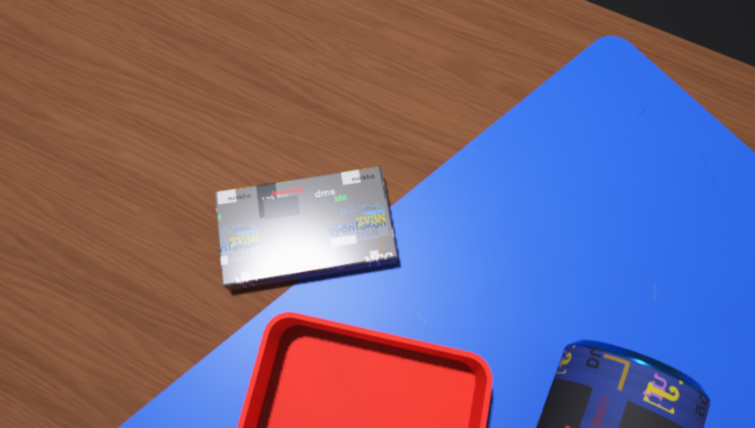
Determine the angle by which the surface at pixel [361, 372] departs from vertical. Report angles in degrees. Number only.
90
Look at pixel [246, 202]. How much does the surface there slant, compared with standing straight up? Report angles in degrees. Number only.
90
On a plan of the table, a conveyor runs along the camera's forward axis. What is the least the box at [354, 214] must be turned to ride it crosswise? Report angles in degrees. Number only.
10
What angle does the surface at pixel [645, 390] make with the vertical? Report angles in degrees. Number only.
80
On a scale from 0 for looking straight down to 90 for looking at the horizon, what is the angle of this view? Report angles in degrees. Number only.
17
